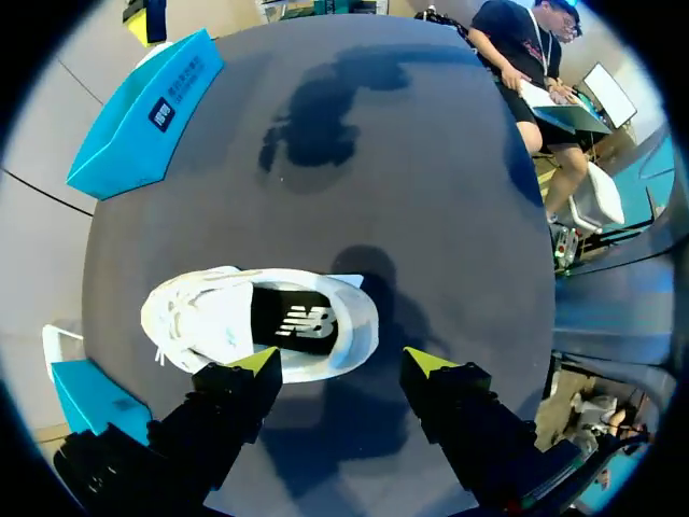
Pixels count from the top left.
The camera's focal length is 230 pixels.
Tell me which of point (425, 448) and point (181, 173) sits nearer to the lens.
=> Point (425, 448)
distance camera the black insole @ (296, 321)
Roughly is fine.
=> 20 cm
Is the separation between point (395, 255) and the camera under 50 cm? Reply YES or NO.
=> YES
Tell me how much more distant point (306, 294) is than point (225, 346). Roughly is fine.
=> 5 cm
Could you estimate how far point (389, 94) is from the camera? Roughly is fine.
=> 29 cm
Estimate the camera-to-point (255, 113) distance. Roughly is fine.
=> 30 cm
